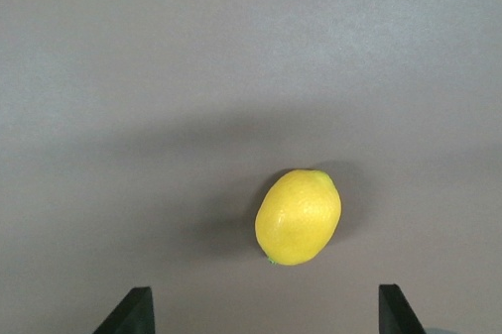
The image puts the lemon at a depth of 11.8 inches.
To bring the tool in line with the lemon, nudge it right.
